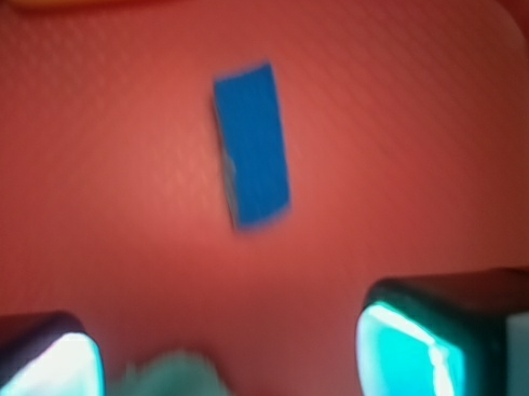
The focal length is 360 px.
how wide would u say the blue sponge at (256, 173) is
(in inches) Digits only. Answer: 1.0
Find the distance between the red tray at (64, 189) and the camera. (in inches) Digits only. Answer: 6.7
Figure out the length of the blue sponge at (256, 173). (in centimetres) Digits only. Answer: 6.6
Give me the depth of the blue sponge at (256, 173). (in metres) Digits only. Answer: 0.154
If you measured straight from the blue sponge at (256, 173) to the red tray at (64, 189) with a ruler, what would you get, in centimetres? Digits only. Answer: 9.4
